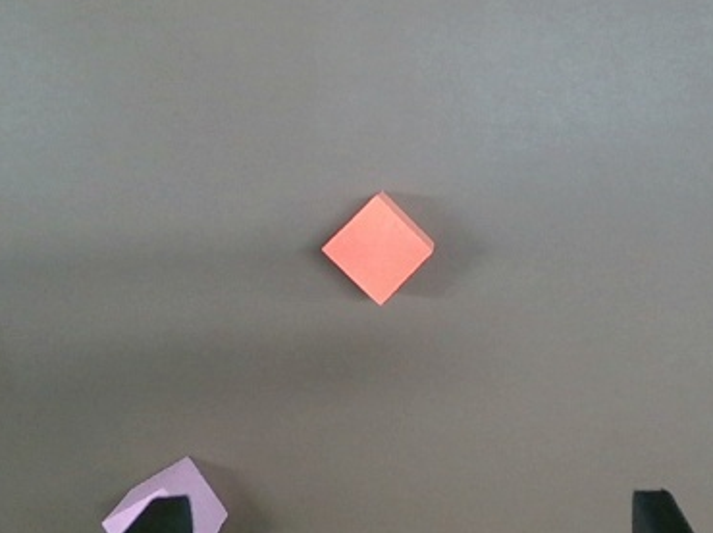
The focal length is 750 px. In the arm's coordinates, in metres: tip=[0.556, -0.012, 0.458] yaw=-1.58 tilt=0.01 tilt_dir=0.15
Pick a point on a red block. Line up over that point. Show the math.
Red block: at (380, 247)
Where the gripper would land: (448, 245)
Gap right in the image ≈ -0.051 m
Gap up in the image ≈ 0.006 m
Image right, in the arm's axes = (cos(yaw), sin(yaw)) = (cos(-1.58), sin(-1.58)) = (-0.009, -1.000)
Image up, in the arm's axes = (-sin(yaw), cos(yaw)) = (1.000, -0.009)
Move = gap right · image right + gap up · image up = -0.051 · (-0.009, -1.000) + 0.006 · (1.000, -0.009) = (0.006, 0.051) m
Target = tip + move = (0.556, -0.012) + (0.006, 0.051) = (0.562, 0.039) m
Length of the move = √(0.006² + 0.051²) = 0.051 m
Lined up to begin with (within 0.02 m)? 0.051 ≥ 0.02, so no
